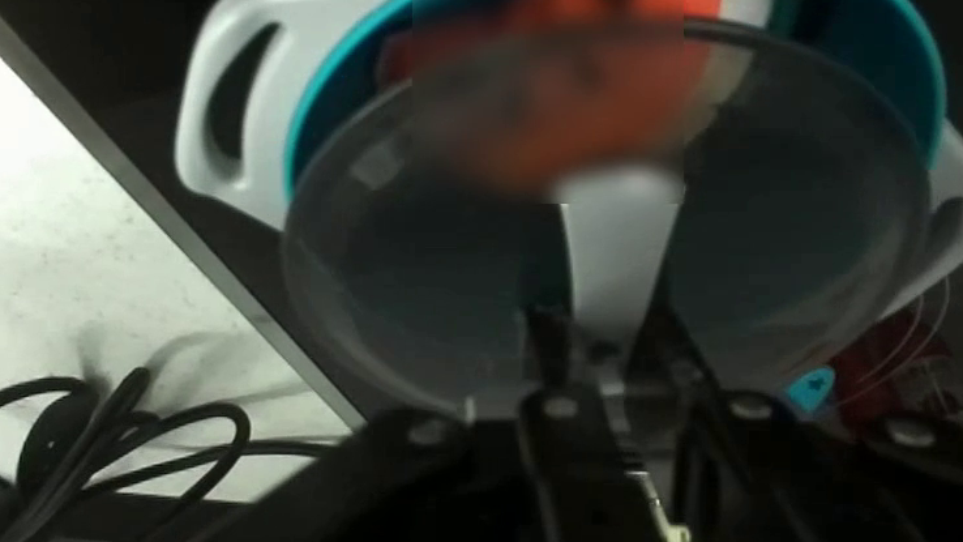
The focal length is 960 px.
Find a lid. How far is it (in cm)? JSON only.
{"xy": [632, 159], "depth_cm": 14.6}
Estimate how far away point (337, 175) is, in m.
0.152
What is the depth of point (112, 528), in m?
0.467
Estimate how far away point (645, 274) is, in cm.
15.4
